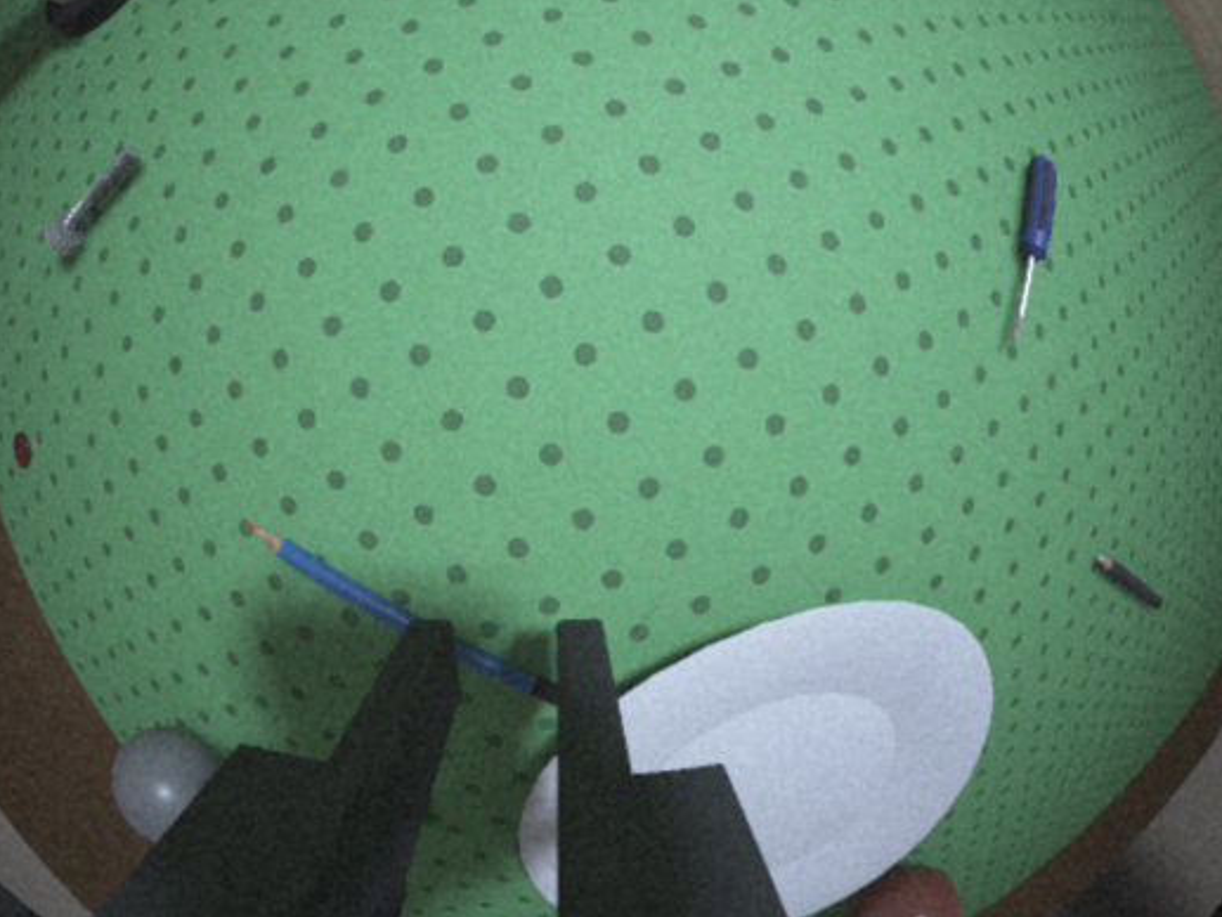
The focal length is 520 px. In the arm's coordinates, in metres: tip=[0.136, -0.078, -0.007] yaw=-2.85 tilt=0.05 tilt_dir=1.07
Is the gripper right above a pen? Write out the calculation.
Pen: at (403, 615)
Going straight down, the gripper lands at: (520, 596)
Offset right in the image ~ -0.036 m
Offset up in the image ~ -0.005 m
Image right, in the arm's axes = (cos(yaw), sin(yaw)) = (cos(-2.85), sin(-2.85)) = (-0.958, -0.287)
Image up, in the arm's axes = (-sin(yaw), cos(yaw)) = (0.287, -0.958)
Move = offset right * image right + offset up * image up = -0.036 * (-0.958, -0.287) + (-0.005) * (0.287, -0.958) = (0.033, 0.015) m
Target = tip + move = (0.136, -0.078) + (0.033, 0.015) = (0.169, -0.063) m
Distance to move = sqrt(0.033**2 + 0.015**2) = 0.036 m
Lined up (within 0.02 m)? 0.036 >= 0.02, so no
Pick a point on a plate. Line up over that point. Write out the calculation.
Plate: at (811, 740)
Going straight down, the gripper lands at: (520, 596)
Offset right in the image ~ 0.105 m
Offset up in the image ~ -0.067 m
Image right, in the arm's axes = (cos(yaw), sin(yaw)) = (cos(-2.85), sin(-2.85)) = (-0.958, -0.287)
Image up, in the arm's axes = (-sin(yaw), cos(yaw)) = (0.287, -0.958)
Move = offset right * image right + offset up * image up = 0.105 * (-0.958, -0.287) + (-0.067) * (0.287, -0.958) = (-0.120, 0.034) m
Target = tip + move = (0.136, -0.078) + (-0.120, 0.034) = (0.016, -0.044) m
Distance to move = sqrt((-0.120)**2 + 0.034**2) = 0.125 m
Lined up before moving (within 0.02 m)? 0.125 >= 0.02, so no
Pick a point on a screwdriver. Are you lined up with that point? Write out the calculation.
Screwdriver: at (1036, 223)
Going straight down, the gripper lands at: (520, 596)
Offset right in the image ~ 0.191 m
Offset up in the image ~ 0.123 m
Image right, in the arm's axes = (cos(yaw), sin(yaw)) = (cos(-2.85), sin(-2.85)) = (-0.958, -0.287)
Image up, in the arm's axes = (-sin(yaw), cos(yaw)) = (0.287, -0.958)
Move = offset right * image right + offset up * image up = 0.191 * (-0.958, -0.287) + 0.123 * (0.287, -0.958) = (-0.148, -0.173) m
Target = tip + move = (0.136, -0.078) + (-0.148, -0.173) = (-0.012, -0.251) m
Distance to move = sqrt((-0.148)**2 + (-0.173)**2) = 0.228 m
Lined up (within 0.02 m)? 0.228 >= 0.02, so no
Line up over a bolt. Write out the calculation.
Bolt: at (69, 225)
Going straight down, the gripper lands at: (520, 596)
Offset right in the image ~ -0.178 m
Offset up in the image ~ 0.139 m
Image right, in the arm's axes = (cos(yaw), sin(yaw)) = (cos(-2.85), sin(-2.85)) = (-0.958, -0.287)
Image up, in the arm's axes = (-sin(yaw), cos(yaw)) = (0.287, -0.958)
Move = offset right * image right + offset up * image up = -0.178 * (-0.958, -0.287) + 0.139 * (0.287, -0.958) = (0.210, -0.082) m
Target = tip + move = (0.136, -0.078) + (0.210, -0.082) = (0.346, -0.160) m
Distance to move = sqrt(0.210**2 + (-0.082)**2) = 0.225 m
Lined up before moving (within 0.02 m)? 0.225 >= 0.02, so no
